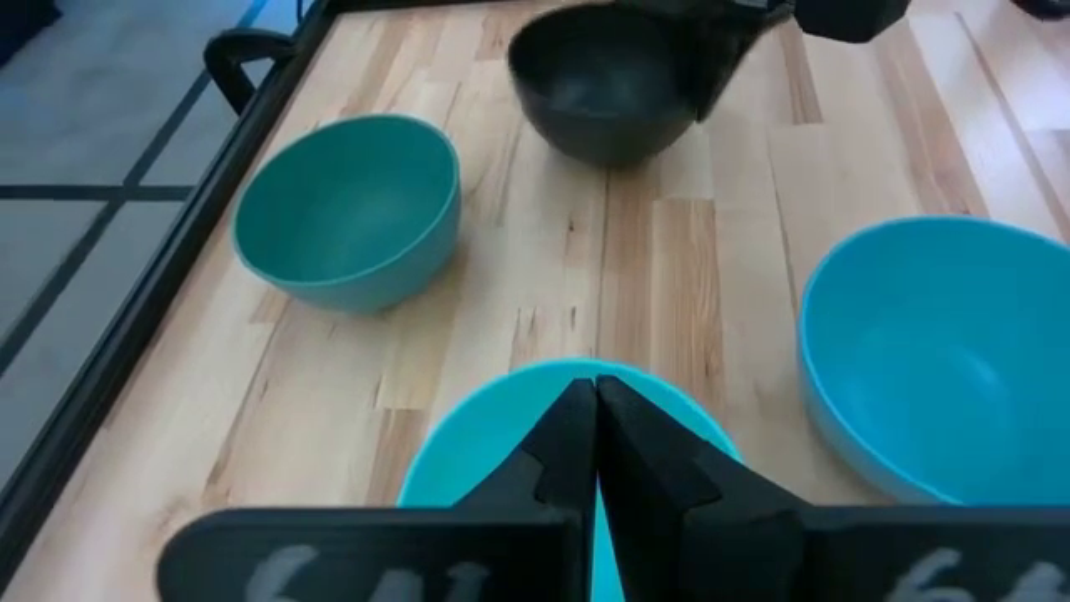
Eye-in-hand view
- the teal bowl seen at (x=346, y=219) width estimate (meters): 0.147
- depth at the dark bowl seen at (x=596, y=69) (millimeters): 417
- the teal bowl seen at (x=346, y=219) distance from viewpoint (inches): 16.0
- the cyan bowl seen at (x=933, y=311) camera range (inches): 11.6
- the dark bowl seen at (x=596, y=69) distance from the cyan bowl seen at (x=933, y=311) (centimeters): 28.2
